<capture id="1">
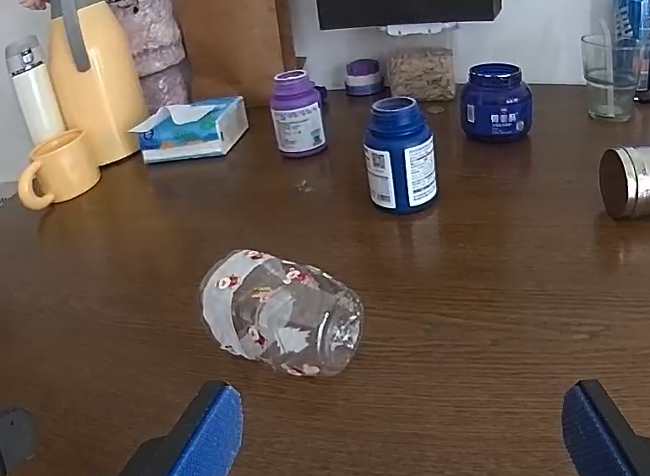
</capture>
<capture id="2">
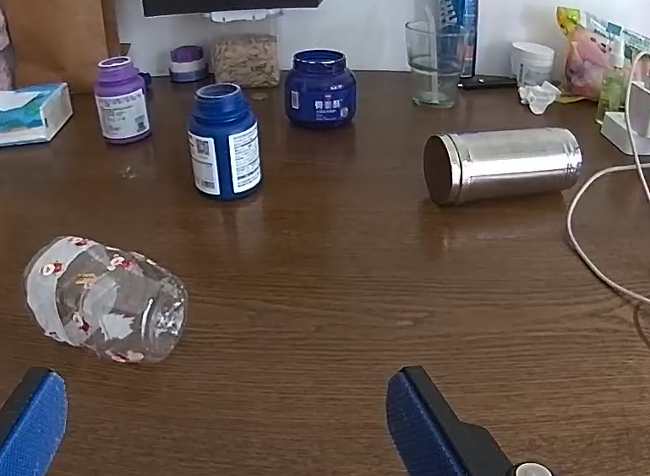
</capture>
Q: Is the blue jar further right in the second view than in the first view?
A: no
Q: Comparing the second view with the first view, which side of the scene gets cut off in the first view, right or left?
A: right
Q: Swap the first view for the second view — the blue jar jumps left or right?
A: left
